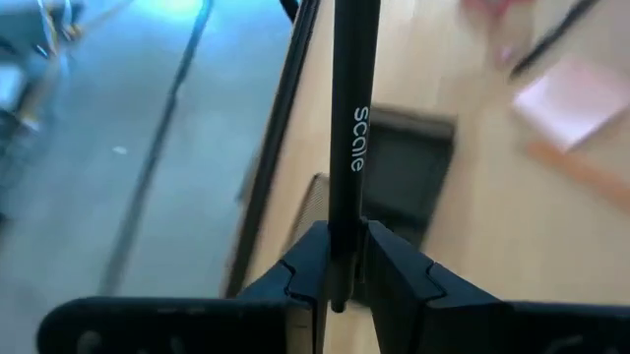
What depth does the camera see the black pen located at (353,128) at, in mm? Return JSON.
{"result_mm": 85}
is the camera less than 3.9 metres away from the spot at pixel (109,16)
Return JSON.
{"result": true}
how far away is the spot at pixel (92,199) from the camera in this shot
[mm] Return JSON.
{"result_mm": 1815}
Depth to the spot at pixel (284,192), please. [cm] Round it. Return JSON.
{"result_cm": 42}
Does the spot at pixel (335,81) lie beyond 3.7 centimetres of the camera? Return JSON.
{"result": true}
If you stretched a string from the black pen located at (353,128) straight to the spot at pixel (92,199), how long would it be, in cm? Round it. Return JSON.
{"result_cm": 217}
